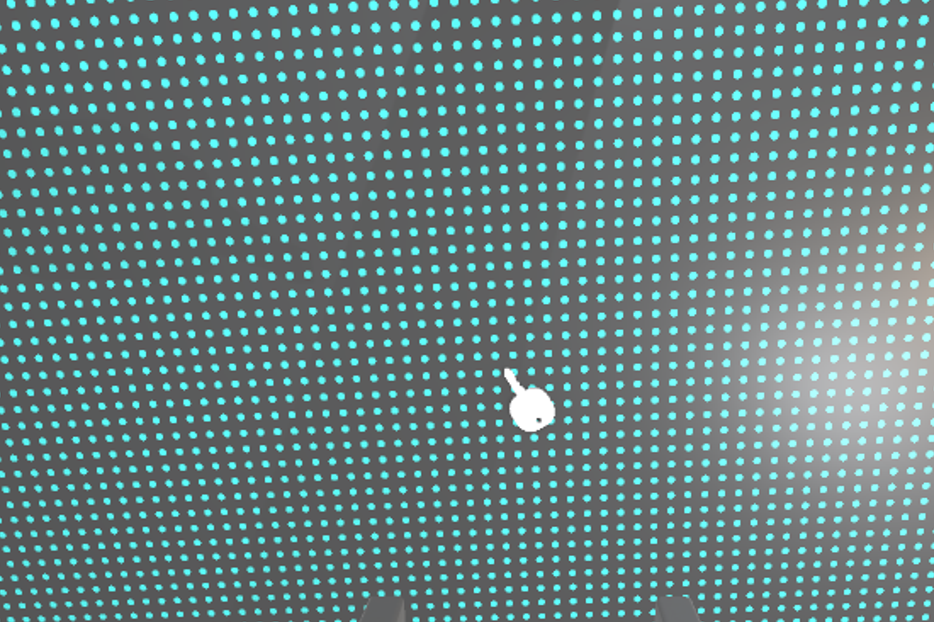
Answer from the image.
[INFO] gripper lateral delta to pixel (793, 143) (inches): right: 6
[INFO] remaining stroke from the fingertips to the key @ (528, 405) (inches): 9
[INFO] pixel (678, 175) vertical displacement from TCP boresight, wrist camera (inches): up: 6
